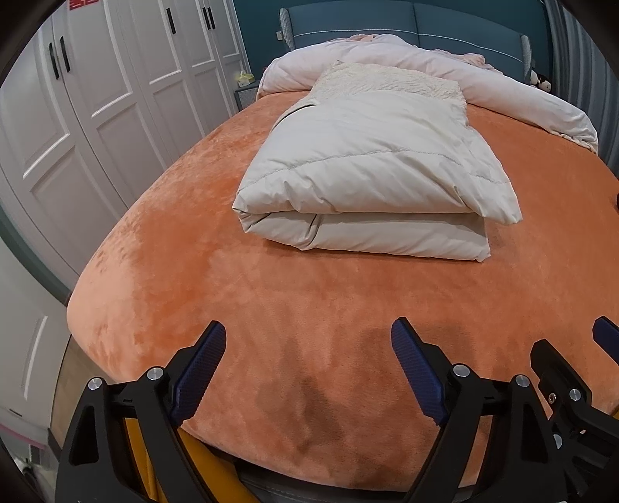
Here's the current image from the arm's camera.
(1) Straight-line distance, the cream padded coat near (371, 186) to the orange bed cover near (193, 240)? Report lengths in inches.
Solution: roughly 9.0 in
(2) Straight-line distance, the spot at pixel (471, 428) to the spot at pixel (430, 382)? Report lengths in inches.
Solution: roughly 1.0 in
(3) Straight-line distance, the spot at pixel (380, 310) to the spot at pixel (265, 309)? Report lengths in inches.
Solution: roughly 3.9 in
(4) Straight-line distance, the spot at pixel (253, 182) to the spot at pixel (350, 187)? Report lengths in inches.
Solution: roughly 3.4 in
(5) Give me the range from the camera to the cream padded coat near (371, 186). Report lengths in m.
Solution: roughly 0.173 m
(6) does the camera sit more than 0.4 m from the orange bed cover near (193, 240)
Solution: no
